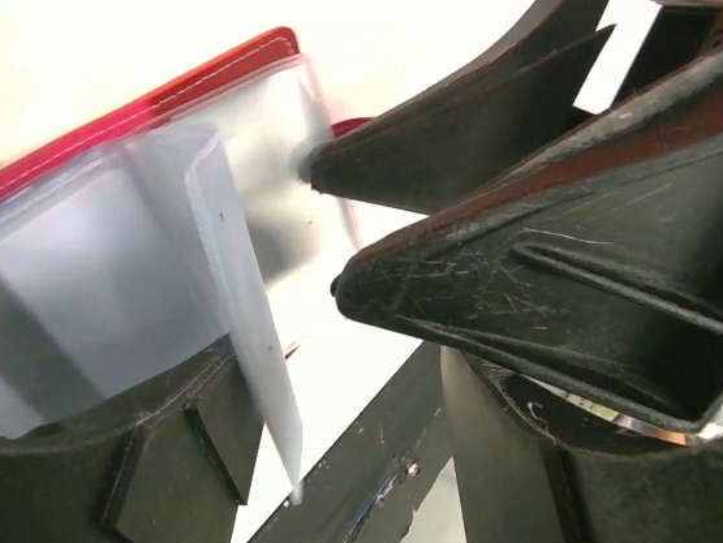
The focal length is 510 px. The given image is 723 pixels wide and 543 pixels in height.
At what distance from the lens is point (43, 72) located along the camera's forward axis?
0.116m

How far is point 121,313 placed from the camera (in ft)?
0.441

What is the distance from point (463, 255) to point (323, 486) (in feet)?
0.638

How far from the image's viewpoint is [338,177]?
16.7 centimetres

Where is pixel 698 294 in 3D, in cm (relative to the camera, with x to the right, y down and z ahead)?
(7.1, 0.5, 10.5)

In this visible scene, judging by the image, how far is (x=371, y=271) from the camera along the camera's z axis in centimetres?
9.8

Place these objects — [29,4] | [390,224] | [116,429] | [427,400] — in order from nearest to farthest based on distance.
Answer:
1. [116,429]
2. [29,4]
3. [390,224]
4. [427,400]

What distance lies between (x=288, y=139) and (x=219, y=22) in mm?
39

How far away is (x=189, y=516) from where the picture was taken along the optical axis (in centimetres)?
8.5

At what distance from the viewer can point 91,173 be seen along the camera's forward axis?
4.88 inches

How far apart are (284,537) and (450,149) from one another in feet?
0.617

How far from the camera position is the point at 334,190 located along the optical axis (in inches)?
6.67

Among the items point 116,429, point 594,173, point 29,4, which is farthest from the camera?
point 29,4

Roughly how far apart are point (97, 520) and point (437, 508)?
37.1cm

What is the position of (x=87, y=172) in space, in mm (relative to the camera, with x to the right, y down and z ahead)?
(-66, -24, 123)

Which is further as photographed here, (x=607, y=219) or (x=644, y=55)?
(x=644, y=55)

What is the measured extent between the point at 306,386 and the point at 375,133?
0.116 meters

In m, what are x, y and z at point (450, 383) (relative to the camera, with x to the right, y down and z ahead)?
(0.021, 0.027, 0.122)

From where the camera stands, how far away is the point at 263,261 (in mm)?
173

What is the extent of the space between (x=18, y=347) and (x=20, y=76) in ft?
0.198

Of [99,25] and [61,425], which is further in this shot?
[99,25]

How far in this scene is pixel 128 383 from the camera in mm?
140
